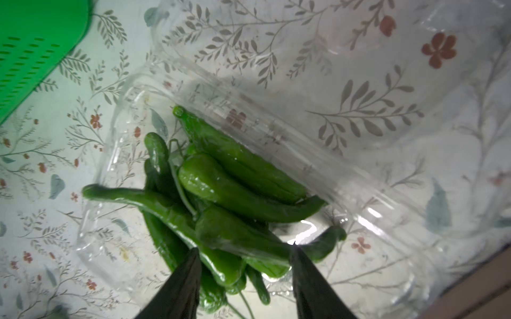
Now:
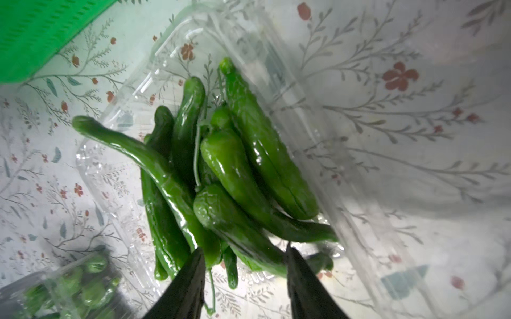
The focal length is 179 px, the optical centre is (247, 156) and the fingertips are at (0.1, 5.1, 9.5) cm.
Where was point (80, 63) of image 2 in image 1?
[11, 143]
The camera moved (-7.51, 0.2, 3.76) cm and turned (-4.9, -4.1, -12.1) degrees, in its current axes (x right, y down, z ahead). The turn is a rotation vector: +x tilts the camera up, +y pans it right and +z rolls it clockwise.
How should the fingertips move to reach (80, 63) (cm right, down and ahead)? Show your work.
In image 1: (11, 143)
Lens distortion: small
With the camera's turn undone = (11, 143) rotated by (4.9, 4.1, 12.1) degrees = (48, 84)
Parallax in x = 48 - 80 = -32 px
Pixels from centre = 48 - 247 = -199 px
Depth = (focal length * move right - pixels from centre * move ahead) / parallax = (179 * (-7.51) - (-199) * 3.76) / (-32) = (-1344.29 - (-748.24)) / (-32) = -596.05 / (-32) = 18.6 cm
Right of the camera ~ -17.4 cm
Down from the camera ~ -9.0 cm
From the fingertips = (right, down, depth) - fingertips = (-17.4, -9.0, 18.6) - (0.1, 5.1, 9.5) = (-17.5, -14.1, 9.1) cm
Between the fingers? no
